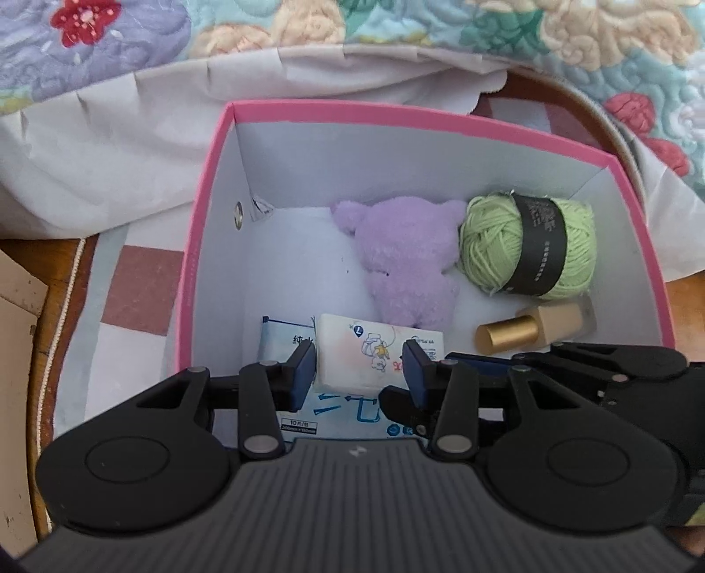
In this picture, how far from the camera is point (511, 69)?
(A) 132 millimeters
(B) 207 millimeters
B
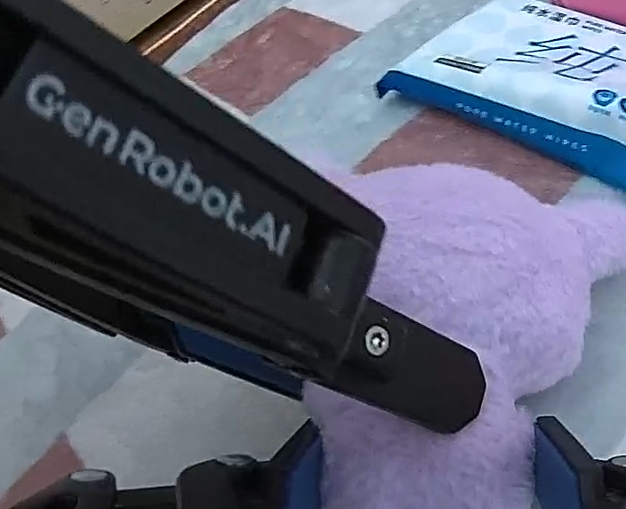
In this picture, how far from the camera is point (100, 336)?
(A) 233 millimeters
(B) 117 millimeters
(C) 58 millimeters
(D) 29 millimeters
A
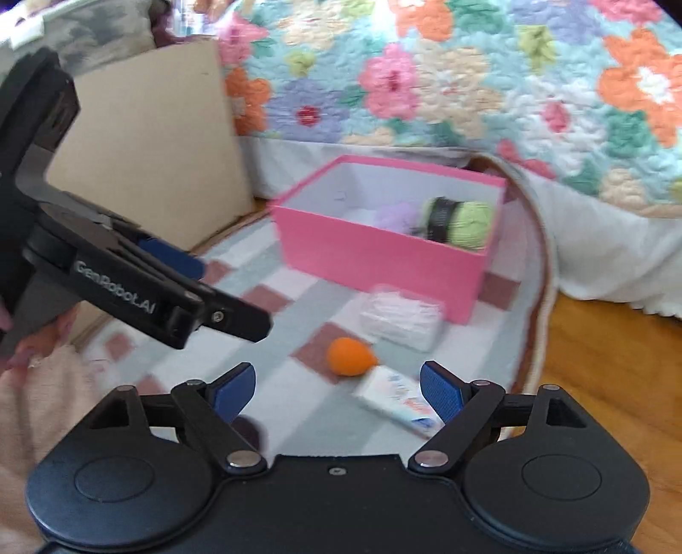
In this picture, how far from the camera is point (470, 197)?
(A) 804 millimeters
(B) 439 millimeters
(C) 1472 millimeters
B
